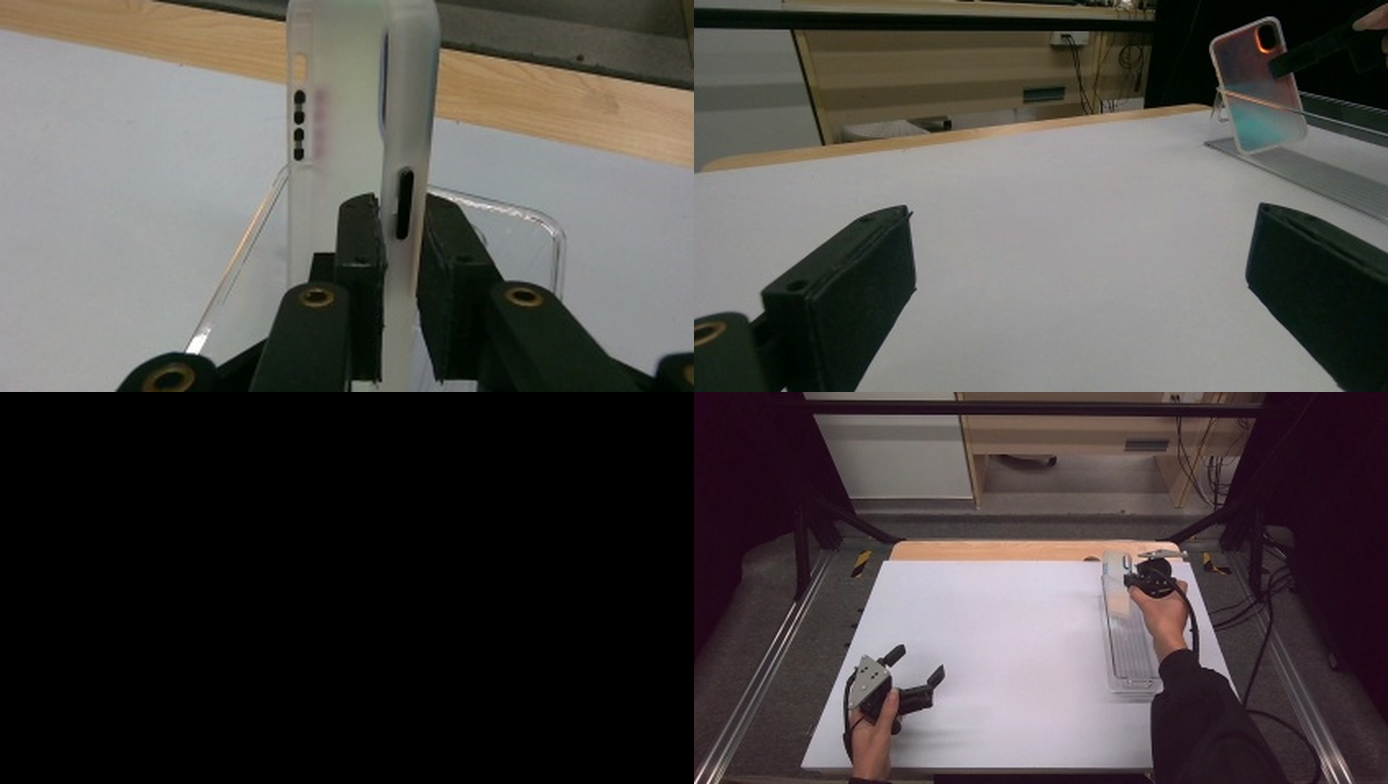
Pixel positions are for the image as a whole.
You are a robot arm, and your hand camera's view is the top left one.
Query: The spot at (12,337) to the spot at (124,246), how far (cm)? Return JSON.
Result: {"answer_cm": 6.1}
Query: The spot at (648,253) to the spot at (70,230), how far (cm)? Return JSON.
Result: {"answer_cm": 30.2}
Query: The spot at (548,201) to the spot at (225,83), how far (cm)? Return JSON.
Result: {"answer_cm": 21.9}
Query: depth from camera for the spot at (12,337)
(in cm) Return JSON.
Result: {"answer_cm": 20.0}
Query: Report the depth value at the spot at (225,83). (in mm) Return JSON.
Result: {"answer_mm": 297}
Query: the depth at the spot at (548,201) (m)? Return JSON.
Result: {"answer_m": 0.228}
